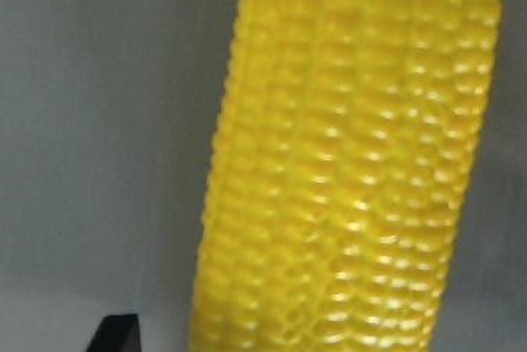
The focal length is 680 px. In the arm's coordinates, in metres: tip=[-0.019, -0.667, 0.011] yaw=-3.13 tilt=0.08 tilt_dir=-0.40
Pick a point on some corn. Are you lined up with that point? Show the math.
Corn: at (362, 50)
Where the gripper would land: (342, 327)
Gap right in the picture: about 0.004 m
Gap up in the picture: about 0.067 m
Picture right, in the arm's axes = (cos(yaw), sin(yaw)) = (cos(-3.13), sin(-3.13)) = (-1.000, -0.012)
Picture up, in the arm's axes = (-sin(yaw), cos(yaw)) = (0.012, -1.000)
Move = gap right * picture right + gap up * picture up = 0.004 * (-1.000, -0.012) + 0.067 * (0.012, -1.000) = (-0.003, -0.067) m
New position = tip + move = (-0.019, -0.667) + (-0.003, -0.067) = (-0.022, -0.734) m
Length of the move = sqrt((-0.003)^2 + (-0.067)^2) = 0.067 m
Lined up (within 0.02 m)? 0.067 >= 0.02, so no
